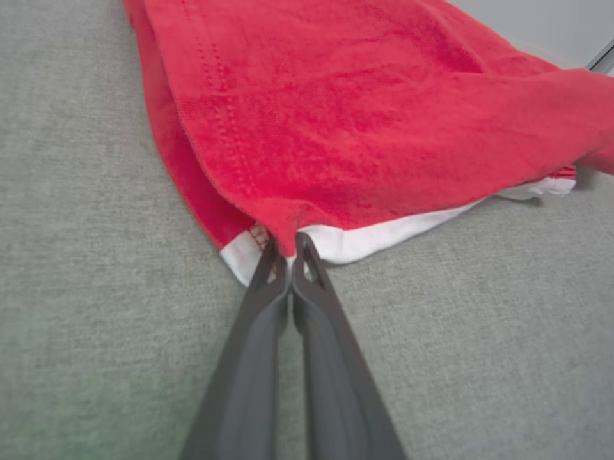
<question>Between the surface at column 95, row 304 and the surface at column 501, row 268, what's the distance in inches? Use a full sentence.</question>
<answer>Measured point to point, the surface at column 95, row 304 and the surface at column 501, row 268 are 6.3 inches apart.</answer>
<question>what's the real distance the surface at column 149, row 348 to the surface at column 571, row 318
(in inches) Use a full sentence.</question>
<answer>The straight-line distance between the surface at column 149, row 348 and the surface at column 571, row 318 is 6.9 inches.</answer>
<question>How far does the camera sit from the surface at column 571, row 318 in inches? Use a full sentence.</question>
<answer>Relative to the camera, the surface at column 571, row 318 sits at a depth of 5.7 inches.</answer>
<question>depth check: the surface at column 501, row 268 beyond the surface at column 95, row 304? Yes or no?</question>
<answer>Yes.</answer>
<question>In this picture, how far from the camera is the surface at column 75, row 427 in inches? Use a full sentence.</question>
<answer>The distance between the lens and the surface at column 75, row 427 is 2.8 inches.</answer>
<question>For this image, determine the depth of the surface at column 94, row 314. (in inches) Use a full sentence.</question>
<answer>From the lens, the surface at column 94, row 314 is about 3.2 inches away.</answer>
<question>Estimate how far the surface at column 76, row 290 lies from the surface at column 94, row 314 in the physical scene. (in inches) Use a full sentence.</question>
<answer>The 3D distance between the surface at column 94, row 314 and the surface at column 76, row 290 comes to 0.3 inches.</answer>
